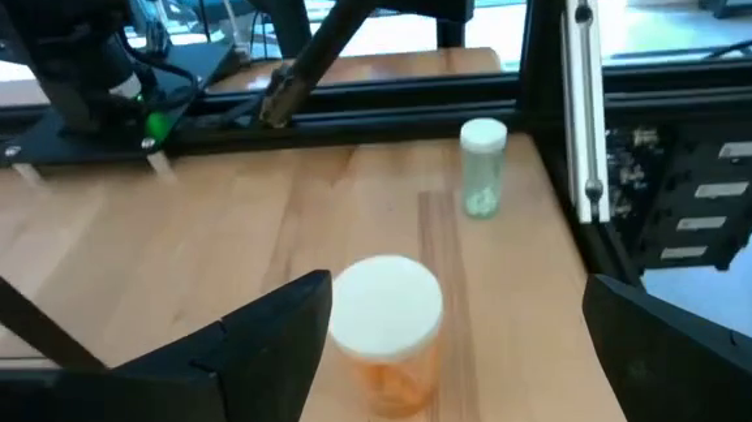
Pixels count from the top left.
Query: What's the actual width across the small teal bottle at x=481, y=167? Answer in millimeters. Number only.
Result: 25
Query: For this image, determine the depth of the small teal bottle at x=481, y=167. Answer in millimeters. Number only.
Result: 253
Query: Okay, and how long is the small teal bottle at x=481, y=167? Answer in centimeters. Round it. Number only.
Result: 7
